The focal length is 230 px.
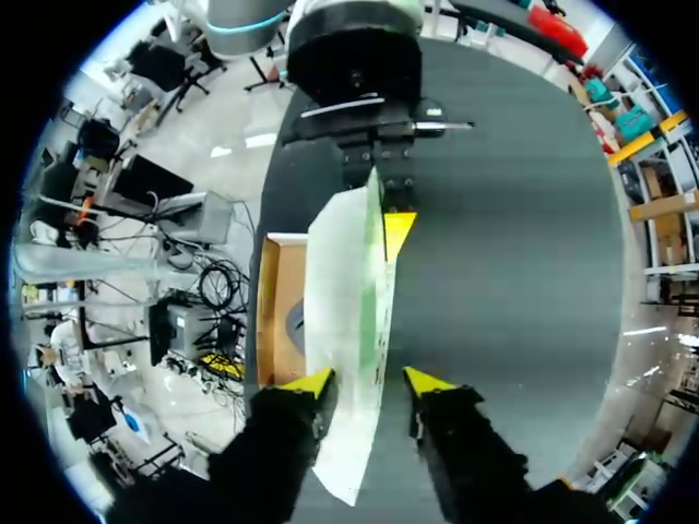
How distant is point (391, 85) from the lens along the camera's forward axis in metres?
0.103

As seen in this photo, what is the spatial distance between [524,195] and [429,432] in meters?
0.346

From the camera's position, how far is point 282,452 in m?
0.050

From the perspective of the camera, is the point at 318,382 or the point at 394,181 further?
the point at 394,181

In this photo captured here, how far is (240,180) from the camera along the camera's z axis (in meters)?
1.089

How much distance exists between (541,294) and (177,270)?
4.258ft

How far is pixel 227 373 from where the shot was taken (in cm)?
105.8

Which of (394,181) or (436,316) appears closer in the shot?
(394,181)

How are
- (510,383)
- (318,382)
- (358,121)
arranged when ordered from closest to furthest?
(318,382), (358,121), (510,383)

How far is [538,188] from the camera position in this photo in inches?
10.35

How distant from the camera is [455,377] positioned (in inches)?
10.34

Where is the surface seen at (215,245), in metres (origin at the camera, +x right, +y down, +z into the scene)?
(-0.737, -0.167, 0.955)

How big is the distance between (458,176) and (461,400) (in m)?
0.288

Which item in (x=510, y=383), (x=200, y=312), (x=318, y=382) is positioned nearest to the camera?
(x=318, y=382)

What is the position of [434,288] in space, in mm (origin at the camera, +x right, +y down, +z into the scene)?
(85, 12, 270)

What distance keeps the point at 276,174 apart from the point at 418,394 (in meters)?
0.326

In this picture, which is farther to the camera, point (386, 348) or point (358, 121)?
point (386, 348)

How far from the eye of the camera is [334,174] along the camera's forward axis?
0.285 m

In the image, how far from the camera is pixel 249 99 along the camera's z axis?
116.6cm

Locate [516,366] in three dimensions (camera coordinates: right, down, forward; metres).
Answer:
(0.215, 0.124, 0.256)

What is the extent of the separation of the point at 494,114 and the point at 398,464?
1.957 ft

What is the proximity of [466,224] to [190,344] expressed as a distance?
112.0cm

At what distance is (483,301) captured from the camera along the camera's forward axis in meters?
0.264
